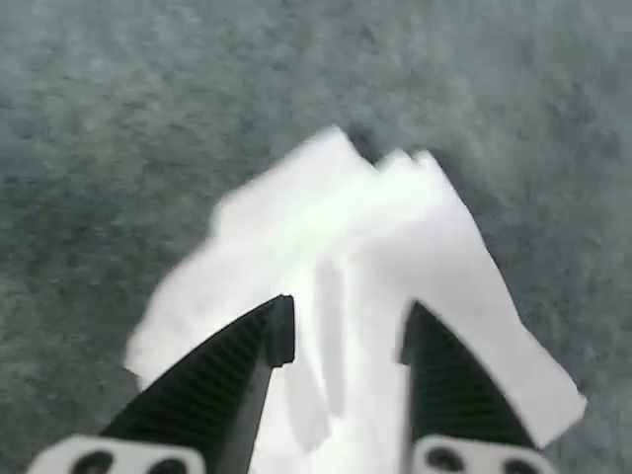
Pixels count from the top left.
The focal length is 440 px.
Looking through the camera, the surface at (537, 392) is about 21.1 cm away.
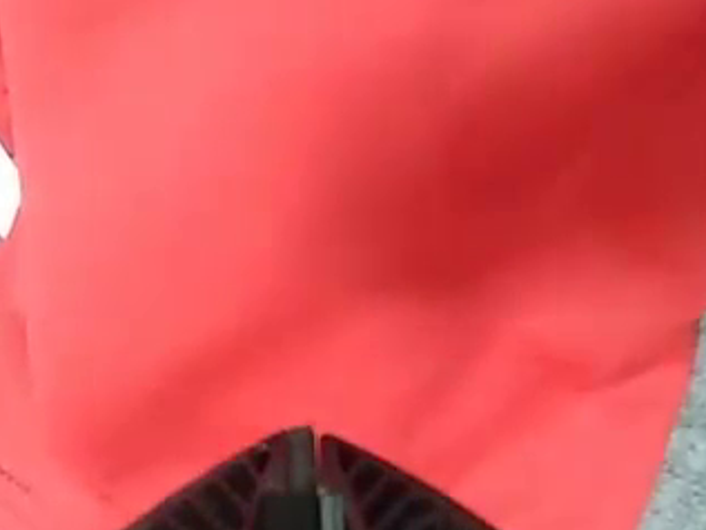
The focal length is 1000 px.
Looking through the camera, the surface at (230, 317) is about 15.3 cm away.
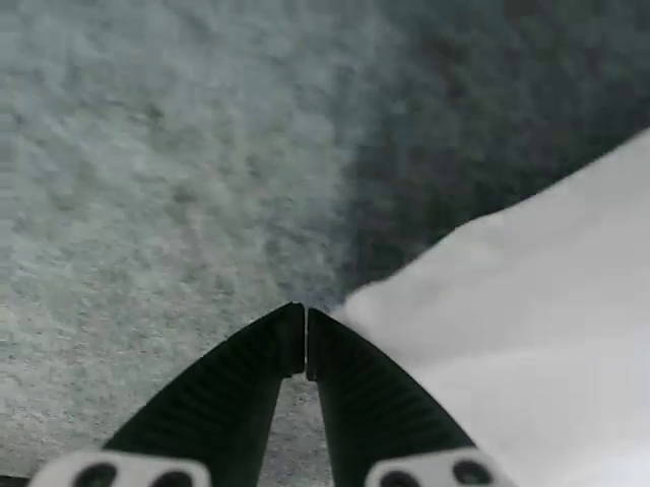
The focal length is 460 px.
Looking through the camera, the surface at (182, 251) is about 14.3 cm away.
